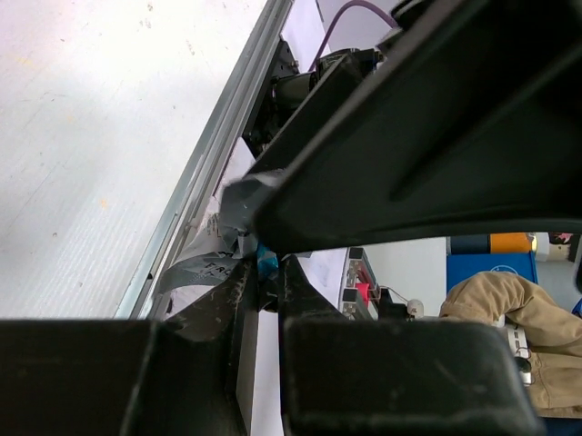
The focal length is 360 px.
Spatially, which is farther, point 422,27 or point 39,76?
point 39,76

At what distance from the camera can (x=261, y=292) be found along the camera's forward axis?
12.9 centimetres

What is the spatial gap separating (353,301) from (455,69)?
2.440 ft

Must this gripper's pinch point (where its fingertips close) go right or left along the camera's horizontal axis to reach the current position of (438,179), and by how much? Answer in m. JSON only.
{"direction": "right", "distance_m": 0.043}

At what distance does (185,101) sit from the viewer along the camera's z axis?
13.18 inches

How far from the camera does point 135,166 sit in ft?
0.919

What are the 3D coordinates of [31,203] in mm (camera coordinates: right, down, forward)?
(-150, -10, 209)

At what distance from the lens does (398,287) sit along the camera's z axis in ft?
3.753

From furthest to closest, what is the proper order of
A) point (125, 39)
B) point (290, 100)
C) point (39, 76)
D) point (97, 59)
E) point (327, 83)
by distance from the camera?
1. point (290, 100)
2. point (125, 39)
3. point (97, 59)
4. point (39, 76)
5. point (327, 83)

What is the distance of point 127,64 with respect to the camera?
10.81 inches

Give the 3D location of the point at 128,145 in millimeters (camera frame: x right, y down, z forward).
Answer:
(-120, -58, 274)

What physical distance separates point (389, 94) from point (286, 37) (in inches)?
20.60

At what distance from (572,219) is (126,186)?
0.879 ft

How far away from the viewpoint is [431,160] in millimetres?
85

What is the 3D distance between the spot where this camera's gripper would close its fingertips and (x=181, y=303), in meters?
0.200

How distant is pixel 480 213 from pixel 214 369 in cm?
7.3

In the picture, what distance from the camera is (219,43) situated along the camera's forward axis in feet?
1.263

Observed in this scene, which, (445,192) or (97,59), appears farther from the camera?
(97,59)

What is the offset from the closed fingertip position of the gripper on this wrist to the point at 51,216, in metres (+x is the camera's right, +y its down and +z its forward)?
(-0.139, -0.020, 0.070)

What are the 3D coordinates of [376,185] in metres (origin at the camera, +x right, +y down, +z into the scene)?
(0.022, -0.009, 0.086)

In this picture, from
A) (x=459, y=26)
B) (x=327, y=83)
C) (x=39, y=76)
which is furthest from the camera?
(x=39, y=76)

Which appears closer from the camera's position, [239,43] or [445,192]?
[445,192]

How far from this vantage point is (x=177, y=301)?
0.315 m

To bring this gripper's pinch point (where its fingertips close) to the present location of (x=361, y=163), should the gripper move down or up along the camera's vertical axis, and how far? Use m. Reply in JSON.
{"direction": "up", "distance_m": 0.030}

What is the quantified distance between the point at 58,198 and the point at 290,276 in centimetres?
18.5

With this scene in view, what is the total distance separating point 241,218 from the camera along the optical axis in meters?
0.126

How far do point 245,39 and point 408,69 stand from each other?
1.356 ft
